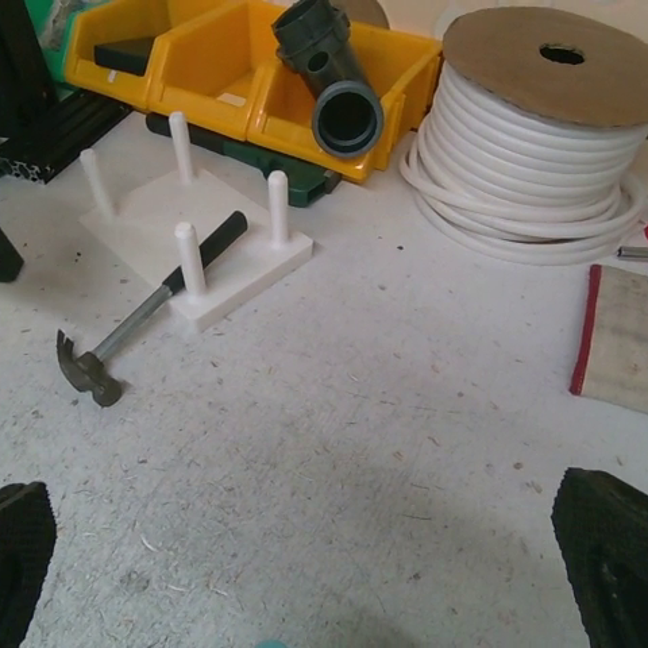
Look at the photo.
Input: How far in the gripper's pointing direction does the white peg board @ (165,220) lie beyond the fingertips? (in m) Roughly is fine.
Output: 0.34 m
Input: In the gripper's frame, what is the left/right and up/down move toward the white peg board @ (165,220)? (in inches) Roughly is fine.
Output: Left: 4 in and down: 2 in
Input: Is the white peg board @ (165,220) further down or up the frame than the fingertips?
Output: Up
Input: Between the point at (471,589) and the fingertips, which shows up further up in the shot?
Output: The fingertips
